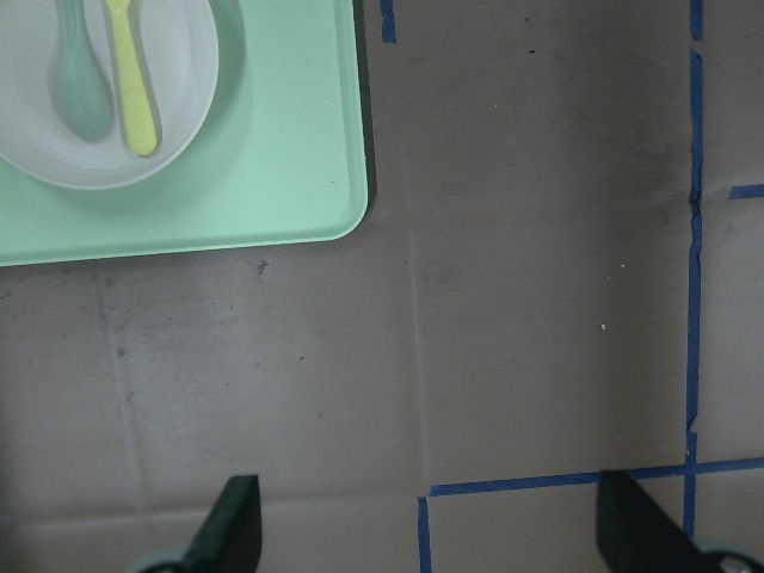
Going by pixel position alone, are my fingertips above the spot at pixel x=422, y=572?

Yes.

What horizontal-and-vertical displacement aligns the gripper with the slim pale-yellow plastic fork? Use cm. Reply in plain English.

19.9 centimetres left and 15.7 centimetres up to line up with the slim pale-yellow plastic fork.

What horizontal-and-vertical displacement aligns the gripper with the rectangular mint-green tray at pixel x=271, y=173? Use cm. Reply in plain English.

10.3 centimetres left and 11.8 centimetres up to line up with the rectangular mint-green tray.

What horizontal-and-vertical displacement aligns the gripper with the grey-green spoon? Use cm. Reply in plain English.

24.3 centimetres left and 17.0 centimetres up to line up with the grey-green spoon.

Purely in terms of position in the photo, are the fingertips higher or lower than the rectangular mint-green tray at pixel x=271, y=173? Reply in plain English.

The fingertips are lower in the photo.

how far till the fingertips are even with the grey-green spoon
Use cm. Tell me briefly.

That'd be 27.7 centimetres.

